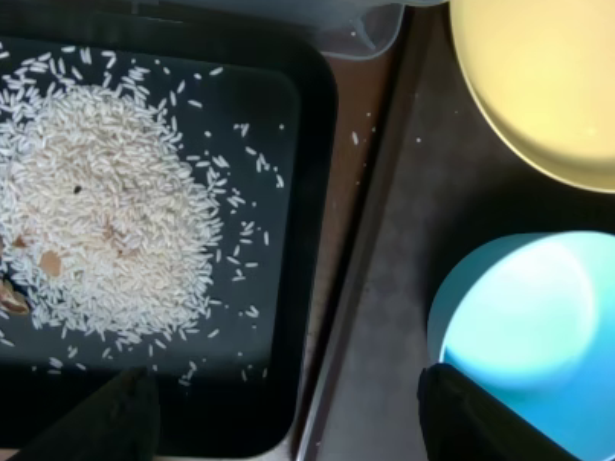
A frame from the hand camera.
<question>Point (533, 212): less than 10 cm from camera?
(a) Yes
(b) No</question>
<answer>b</answer>
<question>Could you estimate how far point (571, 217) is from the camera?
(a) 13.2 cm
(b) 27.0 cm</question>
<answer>b</answer>
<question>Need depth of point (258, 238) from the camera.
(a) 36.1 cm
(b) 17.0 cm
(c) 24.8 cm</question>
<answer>c</answer>
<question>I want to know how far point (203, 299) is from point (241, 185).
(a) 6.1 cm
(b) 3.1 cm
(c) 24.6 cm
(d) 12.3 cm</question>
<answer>a</answer>
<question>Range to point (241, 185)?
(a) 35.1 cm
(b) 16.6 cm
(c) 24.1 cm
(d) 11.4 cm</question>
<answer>c</answer>
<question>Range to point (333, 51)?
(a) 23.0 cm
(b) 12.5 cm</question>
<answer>a</answer>
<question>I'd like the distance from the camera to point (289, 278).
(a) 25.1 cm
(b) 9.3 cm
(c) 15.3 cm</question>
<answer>a</answer>
